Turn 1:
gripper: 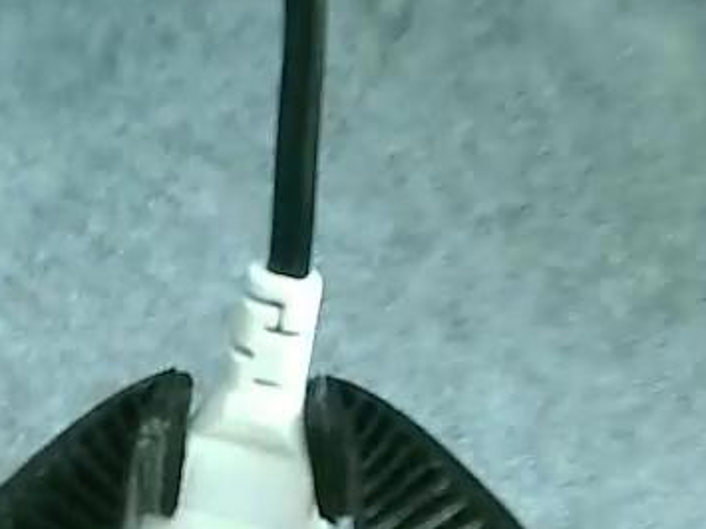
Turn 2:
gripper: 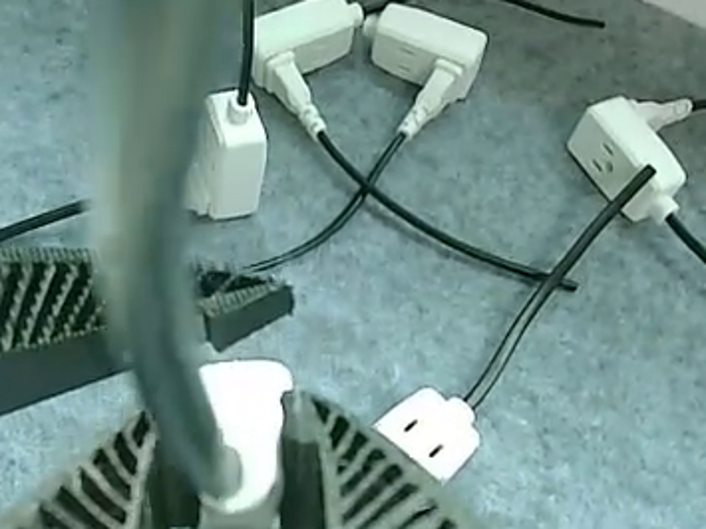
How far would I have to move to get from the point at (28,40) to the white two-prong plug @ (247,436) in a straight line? Approximately 34.6 centimeters
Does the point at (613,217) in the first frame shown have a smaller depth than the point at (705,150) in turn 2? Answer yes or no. Yes
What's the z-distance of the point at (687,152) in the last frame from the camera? Approximately 43.8 centimeters
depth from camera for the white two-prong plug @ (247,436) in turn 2 Approximately 11.5 centimeters
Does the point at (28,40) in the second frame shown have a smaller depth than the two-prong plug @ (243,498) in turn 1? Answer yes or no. No
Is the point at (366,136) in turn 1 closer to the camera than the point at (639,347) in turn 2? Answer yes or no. Yes
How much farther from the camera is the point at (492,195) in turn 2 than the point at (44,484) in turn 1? 30.9 centimeters
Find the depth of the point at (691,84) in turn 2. Approximately 46.1 centimeters
